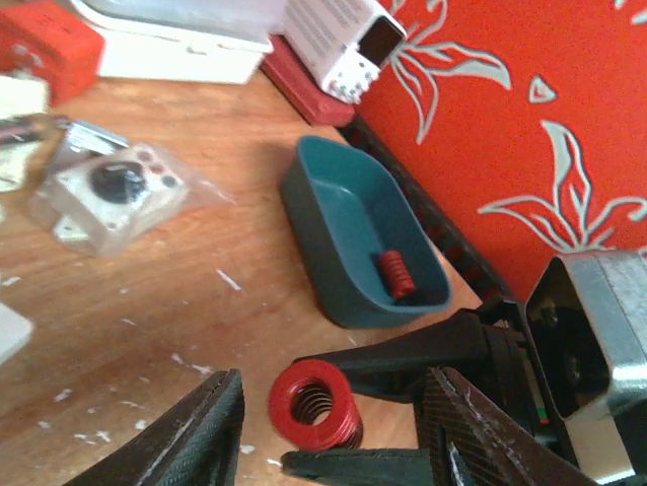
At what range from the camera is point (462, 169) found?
676 millimetres

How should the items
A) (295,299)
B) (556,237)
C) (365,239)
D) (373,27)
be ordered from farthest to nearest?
(556,237)
(373,27)
(365,239)
(295,299)

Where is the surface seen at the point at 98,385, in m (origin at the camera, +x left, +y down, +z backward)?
(0.144, 0.091, -0.253)

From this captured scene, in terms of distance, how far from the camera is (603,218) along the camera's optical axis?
57.5cm

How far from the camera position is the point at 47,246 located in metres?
0.29

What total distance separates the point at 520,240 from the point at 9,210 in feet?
2.18

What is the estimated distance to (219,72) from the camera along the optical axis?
53.5cm

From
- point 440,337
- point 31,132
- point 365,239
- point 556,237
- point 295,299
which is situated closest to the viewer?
point 440,337

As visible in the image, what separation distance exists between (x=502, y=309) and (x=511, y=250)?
1.779 feet

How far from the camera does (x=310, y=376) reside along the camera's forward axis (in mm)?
143

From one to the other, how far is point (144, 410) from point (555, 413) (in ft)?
0.78

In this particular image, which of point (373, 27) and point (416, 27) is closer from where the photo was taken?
point (373, 27)

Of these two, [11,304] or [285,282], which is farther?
[285,282]

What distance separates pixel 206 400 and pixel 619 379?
10.0 centimetres

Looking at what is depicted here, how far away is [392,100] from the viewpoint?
2.348 ft

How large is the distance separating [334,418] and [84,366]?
0.659 feet

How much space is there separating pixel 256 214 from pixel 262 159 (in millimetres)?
102

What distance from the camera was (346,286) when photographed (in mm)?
369

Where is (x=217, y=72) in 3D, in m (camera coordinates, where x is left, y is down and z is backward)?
(0.142, -0.229, -0.534)

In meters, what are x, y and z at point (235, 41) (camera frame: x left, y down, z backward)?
(0.111, -0.254, -0.500)

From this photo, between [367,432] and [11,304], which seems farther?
[367,432]

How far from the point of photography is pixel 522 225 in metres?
0.64

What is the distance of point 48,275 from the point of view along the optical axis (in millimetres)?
276
